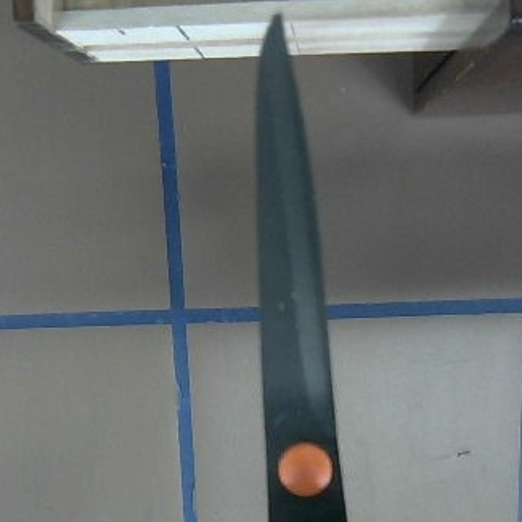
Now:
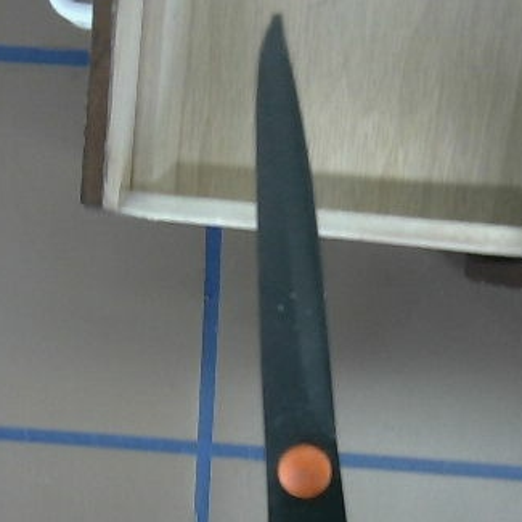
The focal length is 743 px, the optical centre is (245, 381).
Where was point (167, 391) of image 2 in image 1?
[136, 262]
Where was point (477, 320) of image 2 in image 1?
[432, 157]
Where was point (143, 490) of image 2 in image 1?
[124, 365]
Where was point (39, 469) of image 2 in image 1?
[19, 356]
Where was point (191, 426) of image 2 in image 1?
[163, 293]
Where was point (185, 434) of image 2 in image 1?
[158, 303]
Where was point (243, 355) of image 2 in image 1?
[206, 218]
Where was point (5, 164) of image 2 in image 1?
out of view
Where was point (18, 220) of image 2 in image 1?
out of view
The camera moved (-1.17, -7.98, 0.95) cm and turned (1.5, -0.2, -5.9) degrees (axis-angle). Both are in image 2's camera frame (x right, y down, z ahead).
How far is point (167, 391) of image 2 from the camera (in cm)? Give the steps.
Same point in image 1: (136, 262)
Lens distortion: small
Without the rotation = (136, 262) rotated by (-1.5, 0.2, 5.9) degrees = (151, 272)
Disparity in y = 272 - 391 = -119 px
Pixels from centre = 272 - 381 = -109 px
Depth = (focal length * move down - pixels from centre * move ahead) / disparity = (743 * (-7.98) - (-109) * 0.95) / (-119) = (-5929.14 - (-103.55)) / (-119) = -5825.59 / (-119) = 49.0 cm
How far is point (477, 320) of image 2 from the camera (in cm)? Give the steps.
Same point in image 1: (432, 157)
Lens distortion: small
Without the rotation = (432, 157) rotated by (-1.5, 0.2, 5.9) degrees = (454, 198)
Disparity in y = 198 - 320 = -122 px
Pixels from centre = 198 - 381 = -183 px
Depth = (focal length * move down - pixels from centre * move ahead) / disparity = (743 * (-7.98) - (-183) * 0.95) / (-122) = (-5929.14 - (-173.85)) / (-122) = -5755.29 / (-122) = 47.2 cm
